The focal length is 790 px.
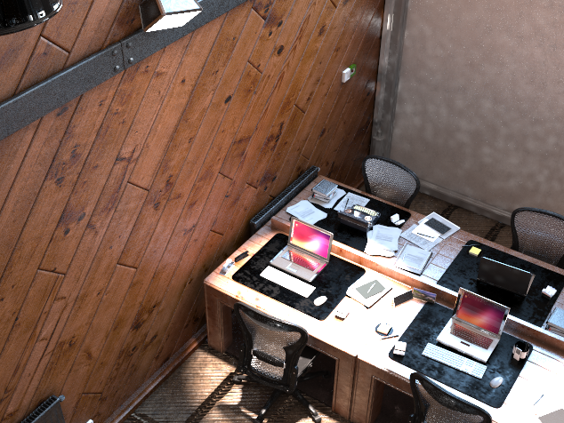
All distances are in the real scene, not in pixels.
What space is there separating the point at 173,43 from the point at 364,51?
112 inches

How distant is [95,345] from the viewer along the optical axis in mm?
5385

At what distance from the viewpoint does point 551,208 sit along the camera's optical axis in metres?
7.56

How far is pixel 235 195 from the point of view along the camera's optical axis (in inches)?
247

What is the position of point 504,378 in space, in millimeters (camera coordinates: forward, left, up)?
(5351, -1534, -1148)

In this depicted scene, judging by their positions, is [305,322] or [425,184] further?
[425,184]

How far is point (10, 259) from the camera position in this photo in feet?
14.5

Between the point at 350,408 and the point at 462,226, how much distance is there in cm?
271

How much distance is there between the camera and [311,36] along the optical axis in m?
6.42

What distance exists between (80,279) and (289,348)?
1.51 meters

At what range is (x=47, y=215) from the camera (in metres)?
4.54

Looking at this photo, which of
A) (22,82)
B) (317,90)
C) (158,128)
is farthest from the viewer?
(317,90)

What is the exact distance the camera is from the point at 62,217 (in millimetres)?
4654

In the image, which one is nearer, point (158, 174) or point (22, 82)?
point (22, 82)

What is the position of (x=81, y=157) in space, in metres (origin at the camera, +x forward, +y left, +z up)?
(4.61, 1.16, 0.31)

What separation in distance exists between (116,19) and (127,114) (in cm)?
60

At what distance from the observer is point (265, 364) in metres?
5.81

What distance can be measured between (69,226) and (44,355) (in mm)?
880

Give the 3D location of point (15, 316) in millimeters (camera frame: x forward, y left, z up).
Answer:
(4605, 1550, -615)

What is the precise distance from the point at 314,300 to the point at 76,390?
5.96 feet

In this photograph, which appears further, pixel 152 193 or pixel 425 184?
pixel 425 184

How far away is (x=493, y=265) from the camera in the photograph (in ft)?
19.4

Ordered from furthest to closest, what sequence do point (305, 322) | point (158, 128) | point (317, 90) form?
point (317, 90), point (305, 322), point (158, 128)
